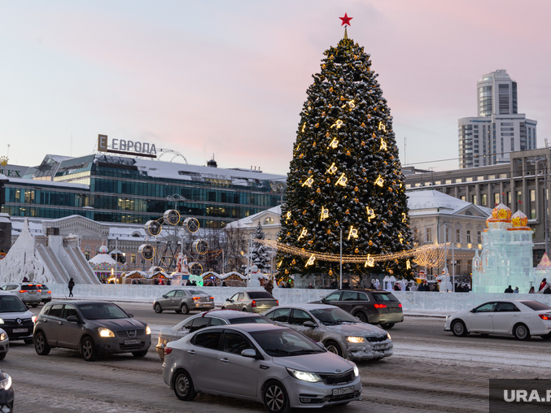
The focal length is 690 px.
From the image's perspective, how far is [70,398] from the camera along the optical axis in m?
12.2

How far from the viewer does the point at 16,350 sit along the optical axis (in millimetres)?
19949

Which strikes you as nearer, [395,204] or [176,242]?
[395,204]

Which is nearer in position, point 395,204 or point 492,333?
point 492,333

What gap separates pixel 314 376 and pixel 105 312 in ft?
30.3

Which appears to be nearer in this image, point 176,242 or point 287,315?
point 287,315

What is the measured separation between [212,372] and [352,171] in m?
29.7

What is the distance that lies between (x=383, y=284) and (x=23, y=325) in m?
31.8

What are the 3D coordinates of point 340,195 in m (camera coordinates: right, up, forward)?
(3.83, 0.65, 40.56)

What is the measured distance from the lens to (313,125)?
1634 inches

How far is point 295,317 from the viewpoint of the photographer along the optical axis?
17703mm

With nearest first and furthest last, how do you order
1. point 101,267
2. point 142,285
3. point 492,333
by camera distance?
1. point 492,333
2. point 142,285
3. point 101,267

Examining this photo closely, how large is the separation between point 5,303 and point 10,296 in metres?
0.36

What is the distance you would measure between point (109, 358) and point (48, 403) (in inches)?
245

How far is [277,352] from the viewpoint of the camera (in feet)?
36.9

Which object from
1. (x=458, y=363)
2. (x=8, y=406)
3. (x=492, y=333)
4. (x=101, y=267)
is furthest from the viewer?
(x=101, y=267)

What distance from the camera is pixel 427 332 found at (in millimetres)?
25409

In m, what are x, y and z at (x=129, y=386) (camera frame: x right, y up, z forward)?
(-2.86, -3.53, 13.47)

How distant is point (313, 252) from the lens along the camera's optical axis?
133 feet

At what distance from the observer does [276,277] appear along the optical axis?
44094mm

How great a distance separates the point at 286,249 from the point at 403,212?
7629 millimetres

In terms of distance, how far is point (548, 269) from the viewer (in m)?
43.3

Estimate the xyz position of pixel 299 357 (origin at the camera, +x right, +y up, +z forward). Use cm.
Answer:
(39, -243, 1108)
